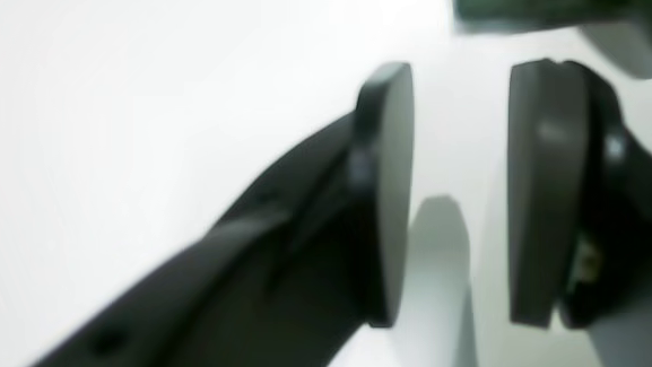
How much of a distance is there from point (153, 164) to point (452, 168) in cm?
7.7

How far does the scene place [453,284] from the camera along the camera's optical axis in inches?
6.46

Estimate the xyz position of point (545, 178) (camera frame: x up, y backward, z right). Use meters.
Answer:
(0.000, -0.082, 0.030)

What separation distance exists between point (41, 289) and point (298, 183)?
0.11m

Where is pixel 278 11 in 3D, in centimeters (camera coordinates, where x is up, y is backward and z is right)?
(4.6, -17.0, -1.2)

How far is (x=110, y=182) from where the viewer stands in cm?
17.4

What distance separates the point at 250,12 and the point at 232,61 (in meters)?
0.01

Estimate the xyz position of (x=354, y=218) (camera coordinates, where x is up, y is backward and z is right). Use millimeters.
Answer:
(-5, -90, 4)

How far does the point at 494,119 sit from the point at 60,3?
11.6 centimetres

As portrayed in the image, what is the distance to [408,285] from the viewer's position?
0.17 meters

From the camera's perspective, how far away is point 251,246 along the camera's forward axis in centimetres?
7.8

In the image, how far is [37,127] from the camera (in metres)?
0.18

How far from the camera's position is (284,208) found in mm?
86

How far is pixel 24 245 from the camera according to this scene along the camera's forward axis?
17.6cm

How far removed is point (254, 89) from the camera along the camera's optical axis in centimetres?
17.0

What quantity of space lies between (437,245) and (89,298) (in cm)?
8.8

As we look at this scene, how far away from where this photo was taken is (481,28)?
0.16m

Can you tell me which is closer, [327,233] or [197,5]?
[327,233]

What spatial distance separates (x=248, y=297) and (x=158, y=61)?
0.372 ft
